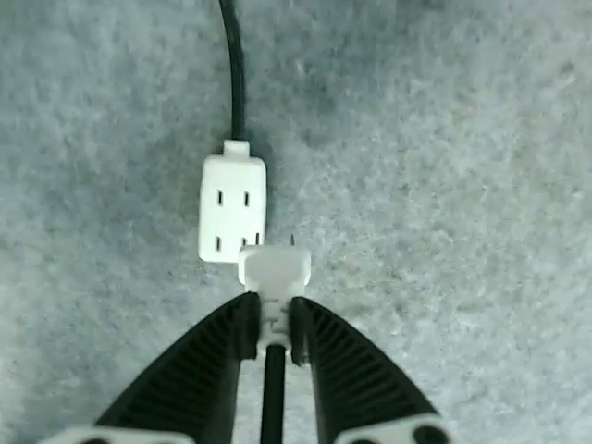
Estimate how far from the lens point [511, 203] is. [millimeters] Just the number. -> 234
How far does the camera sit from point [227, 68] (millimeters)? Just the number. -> 191
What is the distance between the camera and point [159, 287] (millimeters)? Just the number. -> 215
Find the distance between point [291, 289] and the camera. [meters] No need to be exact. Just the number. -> 0.13
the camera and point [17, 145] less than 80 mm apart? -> No.
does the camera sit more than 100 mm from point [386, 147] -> Yes.
